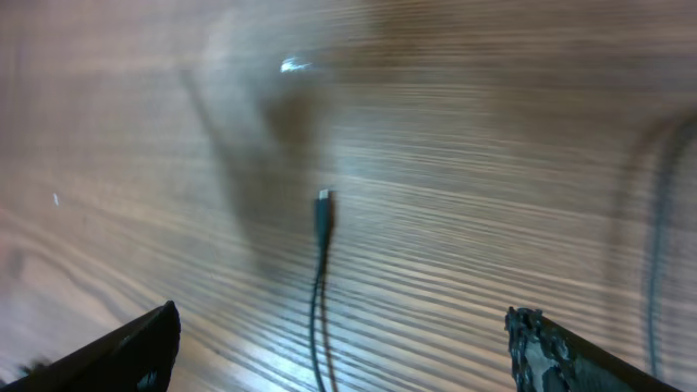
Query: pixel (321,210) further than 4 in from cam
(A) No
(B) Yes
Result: B
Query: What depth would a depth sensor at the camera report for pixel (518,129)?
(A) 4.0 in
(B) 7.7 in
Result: B
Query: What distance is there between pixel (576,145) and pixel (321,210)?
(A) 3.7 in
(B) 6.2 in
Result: B
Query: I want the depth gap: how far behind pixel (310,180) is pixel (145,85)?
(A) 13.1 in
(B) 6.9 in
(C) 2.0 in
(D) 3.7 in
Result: D
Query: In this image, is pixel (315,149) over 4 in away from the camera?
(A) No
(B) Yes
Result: B
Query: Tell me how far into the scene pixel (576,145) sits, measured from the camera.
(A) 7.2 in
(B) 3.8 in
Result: A
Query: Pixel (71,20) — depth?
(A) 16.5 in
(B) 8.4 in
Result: A
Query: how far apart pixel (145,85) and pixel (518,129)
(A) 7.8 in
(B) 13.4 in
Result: B
